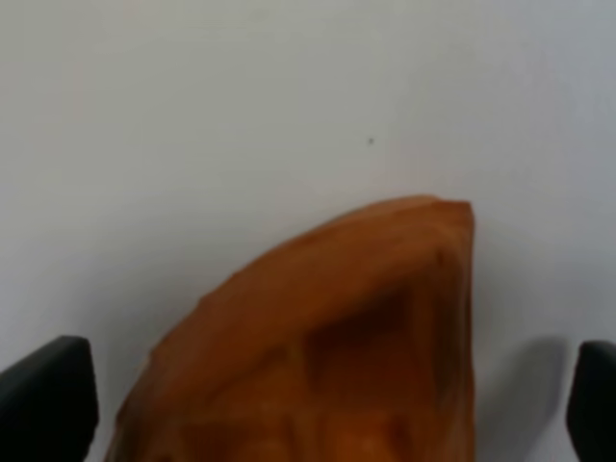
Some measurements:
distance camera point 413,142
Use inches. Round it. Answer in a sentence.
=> In camera coordinates, point 413,142 has a depth of 5 inches.
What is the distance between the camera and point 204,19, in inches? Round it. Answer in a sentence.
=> In this image, the depth of point 204,19 is roughly 4 inches.
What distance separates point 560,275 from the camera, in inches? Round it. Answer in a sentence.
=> The z-distance from the camera to point 560,275 is 5 inches.
